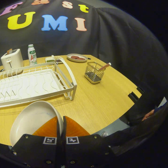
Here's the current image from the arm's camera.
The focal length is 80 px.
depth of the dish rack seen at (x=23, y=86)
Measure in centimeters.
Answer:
Its depth is about 29.0 centimeters.
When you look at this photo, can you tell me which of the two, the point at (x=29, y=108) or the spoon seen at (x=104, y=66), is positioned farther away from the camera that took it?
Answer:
The more distant is the spoon seen at (x=104, y=66).
